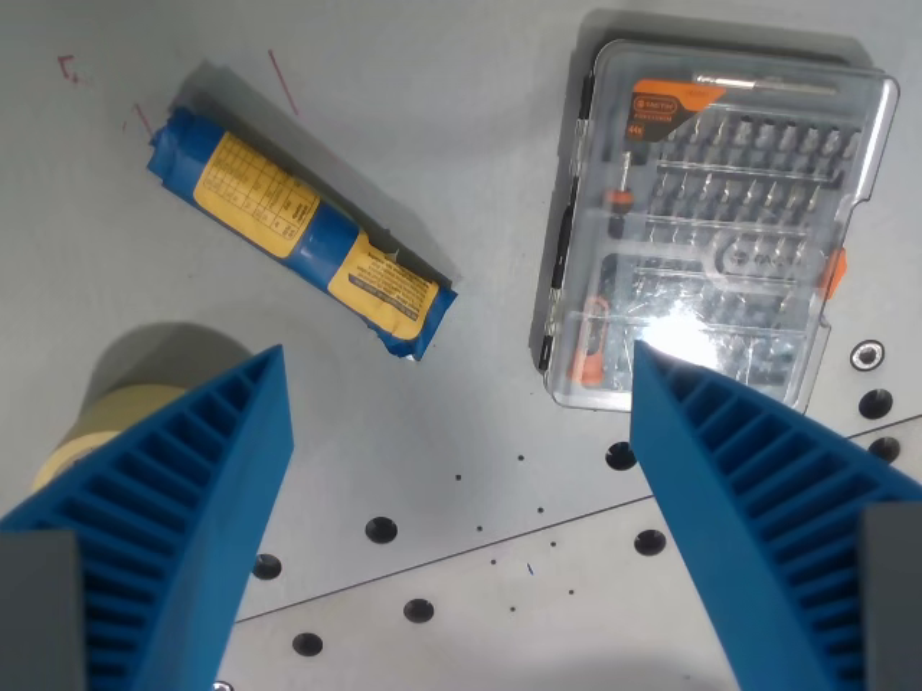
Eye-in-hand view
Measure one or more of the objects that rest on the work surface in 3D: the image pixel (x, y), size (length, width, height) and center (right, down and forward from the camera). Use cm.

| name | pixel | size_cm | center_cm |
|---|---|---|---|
| clear plastic screwdriver case | [716, 193] | [16.9, 13.3, 2.2] | [11.4, -4.8, 41.3] |

